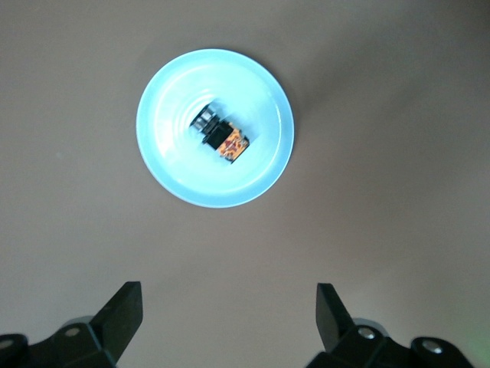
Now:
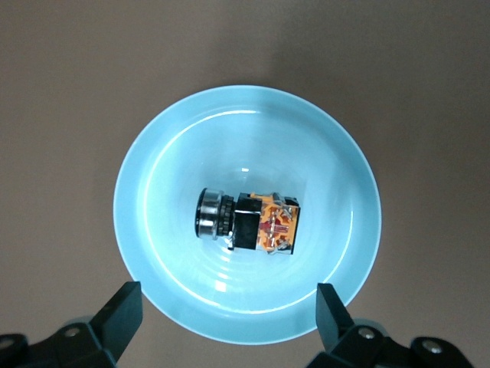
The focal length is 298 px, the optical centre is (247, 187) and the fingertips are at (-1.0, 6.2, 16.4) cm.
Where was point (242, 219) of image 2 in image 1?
[218, 132]
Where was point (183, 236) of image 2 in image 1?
[181, 121]
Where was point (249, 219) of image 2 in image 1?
[222, 134]
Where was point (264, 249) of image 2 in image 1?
[219, 153]
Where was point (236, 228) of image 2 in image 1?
[213, 134]
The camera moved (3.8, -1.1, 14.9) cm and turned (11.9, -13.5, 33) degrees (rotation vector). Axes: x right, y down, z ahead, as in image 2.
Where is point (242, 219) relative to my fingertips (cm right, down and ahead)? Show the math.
Match in image 1: (218, 132)
Lens distortion: small
With the camera's turn undone = (218, 132) rotated by (-11.9, 13.5, -33) degrees = (277, 196)
Disparity in x = 277 - 242 = 35 px
Pixels from centre = 277 - 247 = 30 px
Depth = (focal length * move right - pixels from centre * move ahead) / disparity = (298 * 3.8 - 30 * 14.9) / 35 = (1132.4 - 447) / 35 = 685.4 / 35 = 19.6 cm
Right of the camera = (x - centre x) * depth / focal length = (242 - 247) * 19.6 / 298 = -0.3 cm
Down from the camera = (y - centre y) * depth / focal length = (219 - 187) * 19.6 / 298 = 2.1 cm
From the fingertips = (right, down, depth) - fingertips = (-0.3, 2.1, 19.6) - (-1.0, 6.2, 16.4) = (0.7, -4.1, 3.2) cm
If I closed now, would that point be between the fingertips? no
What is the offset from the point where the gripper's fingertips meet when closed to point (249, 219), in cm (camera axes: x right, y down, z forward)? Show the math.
Match in image 1: (222, 134)
Lens distortion: small
With the camera's turn undone = (222, 134) rotated by (-11.9, 13.5, -33) degrees = (282, 196)
Disparity in x = 282 - 249 = 33 px
Pixels from centre = 282 - 247 = 35 px
Depth = (focal length * move right - pixels from centre * move ahead) / disparity = (298 * 3.8 - 35 * 14.9) / 33 = (1132.4 - 521.5) / 33 = 610.9 / 33 = 18.5 cm
Right of the camera = (x - centre x) * depth / focal length = (249 - 247) * 18.5 / 298 = 0.1 cm
Down from the camera = (y - centre y) * depth / focal length = (219 - 187) * 18.5 / 298 = 2.0 cm
From the fingertips = (right, down, depth) - fingertips = (0.1, 2.0, 18.5) - (-1.0, 6.2, 16.4) = (1.1, -4.2, 2.1) cm
If I closed now, would that point be between the fingertips? no
